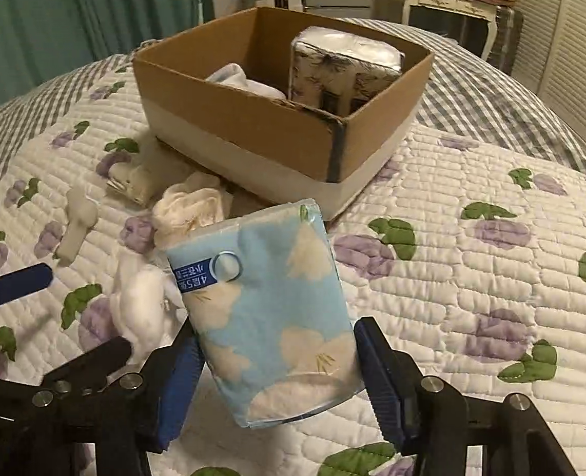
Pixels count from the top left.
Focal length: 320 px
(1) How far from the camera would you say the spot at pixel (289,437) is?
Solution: The spot at pixel (289,437) sits about 149 millimeters away.
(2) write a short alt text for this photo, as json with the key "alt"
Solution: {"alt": "a gripper holding a plastic-wrapped pack over a quilted cover, with an open box behind it"}
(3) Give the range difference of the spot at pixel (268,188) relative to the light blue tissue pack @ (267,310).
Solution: By about 134 millimeters.
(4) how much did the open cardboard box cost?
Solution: can't tell from the photo
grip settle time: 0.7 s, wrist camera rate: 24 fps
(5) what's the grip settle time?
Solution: 0.7 s
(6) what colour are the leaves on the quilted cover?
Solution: green
